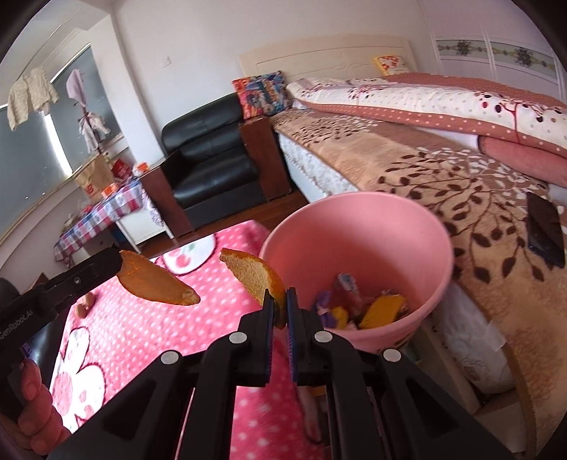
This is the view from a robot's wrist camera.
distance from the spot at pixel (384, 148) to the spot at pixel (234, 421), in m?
About 0.562 metres.

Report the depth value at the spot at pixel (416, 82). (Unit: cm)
About 105.7 centimetres.

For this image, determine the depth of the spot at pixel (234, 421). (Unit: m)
About 0.136 metres.

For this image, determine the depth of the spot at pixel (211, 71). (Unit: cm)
About 146.4 centimetres.

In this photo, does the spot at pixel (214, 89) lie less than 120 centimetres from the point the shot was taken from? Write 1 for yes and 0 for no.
0

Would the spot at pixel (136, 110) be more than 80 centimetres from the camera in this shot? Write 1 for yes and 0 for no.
1

